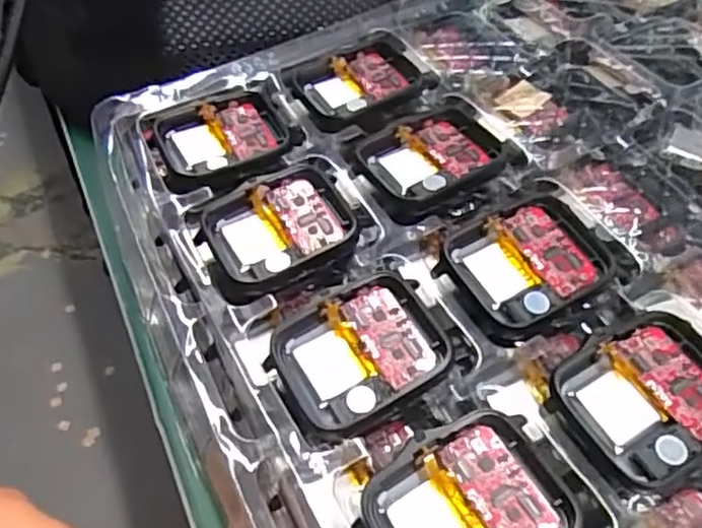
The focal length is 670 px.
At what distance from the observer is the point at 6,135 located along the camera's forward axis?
1.40 metres

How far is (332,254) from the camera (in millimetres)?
200

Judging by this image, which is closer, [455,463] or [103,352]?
[455,463]

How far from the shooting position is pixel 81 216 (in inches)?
50.88

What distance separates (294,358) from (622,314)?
9.1 cm

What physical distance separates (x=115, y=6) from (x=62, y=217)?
3.507 ft

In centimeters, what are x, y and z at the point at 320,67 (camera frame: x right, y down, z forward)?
(-1.2, -7.8, 26.5)

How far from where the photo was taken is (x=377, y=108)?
0.794 feet

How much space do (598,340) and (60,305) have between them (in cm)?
115.2

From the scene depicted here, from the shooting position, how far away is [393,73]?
25.9 cm

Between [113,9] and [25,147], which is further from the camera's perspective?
[25,147]

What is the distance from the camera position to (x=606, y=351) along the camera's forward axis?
17.8 cm

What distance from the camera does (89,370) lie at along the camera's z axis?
112.4 cm

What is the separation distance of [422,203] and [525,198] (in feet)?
0.10

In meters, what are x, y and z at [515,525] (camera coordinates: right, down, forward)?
(0.038, 0.060, 0.153)

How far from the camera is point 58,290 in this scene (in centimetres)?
118.9

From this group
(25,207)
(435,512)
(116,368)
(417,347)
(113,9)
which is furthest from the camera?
(25,207)

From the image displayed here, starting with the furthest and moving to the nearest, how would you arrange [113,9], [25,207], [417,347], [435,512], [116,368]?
[25,207], [116,368], [113,9], [417,347], [435,512]

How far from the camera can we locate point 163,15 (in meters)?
0.33

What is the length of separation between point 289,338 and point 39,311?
1.12 m

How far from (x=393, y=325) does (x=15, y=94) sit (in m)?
1.40

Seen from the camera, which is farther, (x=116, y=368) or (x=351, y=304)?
(x=116, y=368)

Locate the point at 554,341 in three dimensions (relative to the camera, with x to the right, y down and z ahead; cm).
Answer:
(5.5, 2.1, 17.9)
